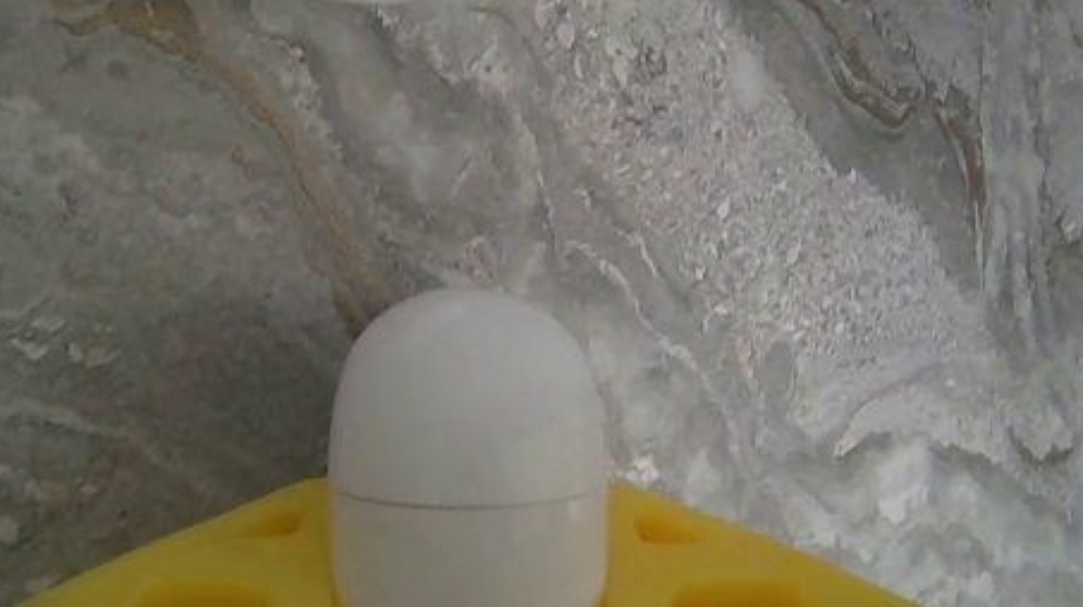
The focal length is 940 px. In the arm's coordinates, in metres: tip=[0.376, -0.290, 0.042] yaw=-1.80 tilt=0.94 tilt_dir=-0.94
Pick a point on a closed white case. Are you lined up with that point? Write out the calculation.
Closed white case: pixel (469, 510)
Going straight down, the gripper lands at: (310, 507)
Gap right in the picture ≈ -0.018 m (as if seen from straight overhead; perspective puts the point's pixel right of the landing spot)
Gap up in the picture ≈ 0.005 m
Picture right, in the arm's axes = (cos(yaw), sin(yaw)) = (cos(-1.80), sin(-1.80)) = (-0.227, -0.974)
Picture up, in the arm's axes = (-sin(yaw), cos(yaw)) = (0.974, -0.227)
Move = gap right × picture right + gap up × picture up = -0.018 × (-0.227, -0.974) + 0.005 × (0.974, -0.227) = (0.009, 0.016) m
Target = tip + move = (0.376, -0.290) + (0.009, 0.016) = (0.385, -0.274) m
Length of the move = √(0.009² + 0.016²) = 0.018 m
Lined up (within 0.02 m)? 0.018 < 0.02, so yes
